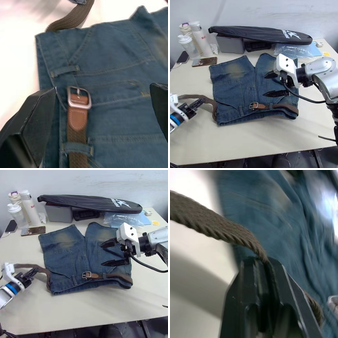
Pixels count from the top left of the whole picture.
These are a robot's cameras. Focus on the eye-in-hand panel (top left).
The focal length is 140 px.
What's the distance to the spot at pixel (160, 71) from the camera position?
approximately 11.4 inches
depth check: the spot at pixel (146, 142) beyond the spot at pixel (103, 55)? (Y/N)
N
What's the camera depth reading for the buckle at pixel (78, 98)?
approximately 8.7 inches
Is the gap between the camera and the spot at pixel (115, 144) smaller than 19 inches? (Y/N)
Y
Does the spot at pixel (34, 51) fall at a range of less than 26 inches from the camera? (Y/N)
Y
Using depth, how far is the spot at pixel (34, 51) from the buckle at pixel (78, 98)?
approximately 5.7 inches
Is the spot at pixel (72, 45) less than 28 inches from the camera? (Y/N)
Y
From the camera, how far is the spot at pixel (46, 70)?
approximately 10.2 inches
